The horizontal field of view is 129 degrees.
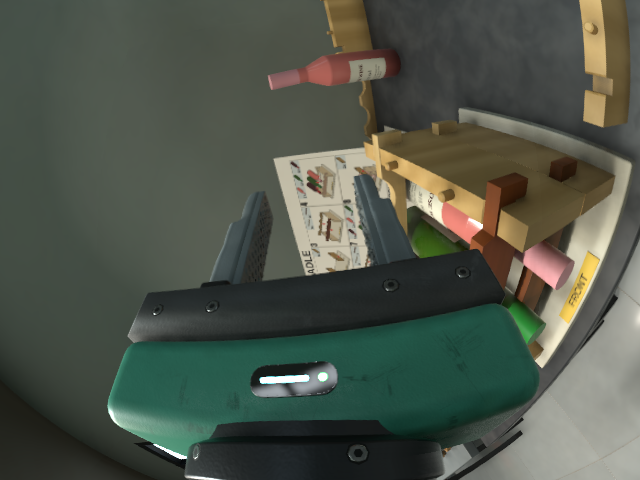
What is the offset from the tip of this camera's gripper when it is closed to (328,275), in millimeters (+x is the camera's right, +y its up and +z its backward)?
(7, -35, 84)

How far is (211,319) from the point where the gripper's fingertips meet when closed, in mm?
105

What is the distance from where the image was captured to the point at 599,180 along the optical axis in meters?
0.148

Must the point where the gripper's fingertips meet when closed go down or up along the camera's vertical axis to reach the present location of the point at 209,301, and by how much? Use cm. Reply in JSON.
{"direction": "down", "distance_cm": 4.3}

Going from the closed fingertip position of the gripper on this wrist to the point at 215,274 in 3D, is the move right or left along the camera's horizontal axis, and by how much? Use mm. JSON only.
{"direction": "left", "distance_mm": 37}

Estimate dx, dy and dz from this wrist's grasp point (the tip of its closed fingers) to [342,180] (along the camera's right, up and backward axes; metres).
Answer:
(0.047, 0.086, -0.354)

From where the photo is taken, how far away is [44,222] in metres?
0.526

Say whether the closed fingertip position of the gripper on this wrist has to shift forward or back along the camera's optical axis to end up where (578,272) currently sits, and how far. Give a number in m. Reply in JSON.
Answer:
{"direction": "forward", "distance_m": 0.056}

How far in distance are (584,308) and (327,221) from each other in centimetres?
47.8

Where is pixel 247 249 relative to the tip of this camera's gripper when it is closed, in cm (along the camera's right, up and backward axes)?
(-2.6, -2.9, 4.6)

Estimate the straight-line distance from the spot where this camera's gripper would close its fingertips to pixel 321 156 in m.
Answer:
0.358

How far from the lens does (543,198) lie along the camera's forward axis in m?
0.145

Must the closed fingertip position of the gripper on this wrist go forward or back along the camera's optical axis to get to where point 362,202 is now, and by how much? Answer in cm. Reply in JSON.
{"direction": "back", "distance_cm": 3.2}

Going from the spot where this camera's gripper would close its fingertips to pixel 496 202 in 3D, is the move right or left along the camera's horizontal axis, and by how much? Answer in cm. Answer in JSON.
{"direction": "right", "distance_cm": 11.1}

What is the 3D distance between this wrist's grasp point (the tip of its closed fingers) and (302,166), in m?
0.373

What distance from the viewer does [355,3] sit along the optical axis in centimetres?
44.3

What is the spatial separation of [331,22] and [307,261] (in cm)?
53.1

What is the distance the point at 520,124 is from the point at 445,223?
0.494 ft

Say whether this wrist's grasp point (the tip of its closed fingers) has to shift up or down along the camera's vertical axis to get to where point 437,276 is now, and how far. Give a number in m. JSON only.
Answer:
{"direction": "down", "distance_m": 0.034}

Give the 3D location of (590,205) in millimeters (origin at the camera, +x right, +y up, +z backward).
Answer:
(210, 27, -147)
